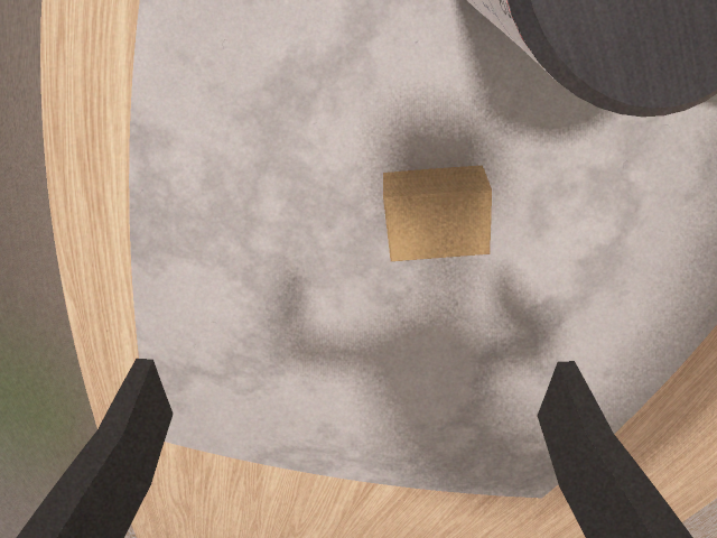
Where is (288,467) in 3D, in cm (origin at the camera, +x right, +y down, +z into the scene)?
(-6.4, 18.0, 42.0)

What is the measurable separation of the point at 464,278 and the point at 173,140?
0.567ft

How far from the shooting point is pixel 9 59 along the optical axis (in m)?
0.504

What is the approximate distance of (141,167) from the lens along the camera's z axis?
23.6 cm

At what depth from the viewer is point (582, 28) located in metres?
0.088

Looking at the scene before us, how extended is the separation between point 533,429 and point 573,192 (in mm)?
221

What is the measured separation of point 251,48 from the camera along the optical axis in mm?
198

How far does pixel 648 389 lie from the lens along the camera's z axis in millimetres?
338

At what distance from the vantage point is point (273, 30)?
0.632 ft

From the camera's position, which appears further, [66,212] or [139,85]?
[66,212]

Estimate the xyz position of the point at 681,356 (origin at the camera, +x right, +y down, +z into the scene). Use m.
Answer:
(0.245, 0.067, 0.314)

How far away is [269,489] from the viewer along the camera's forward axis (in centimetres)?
45.3

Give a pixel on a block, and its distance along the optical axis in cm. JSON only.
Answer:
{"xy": [437, 213], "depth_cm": 21.8}

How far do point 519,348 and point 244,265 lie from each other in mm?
181

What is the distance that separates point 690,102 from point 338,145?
16.0 cm

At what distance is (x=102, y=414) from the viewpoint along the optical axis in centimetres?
38.8
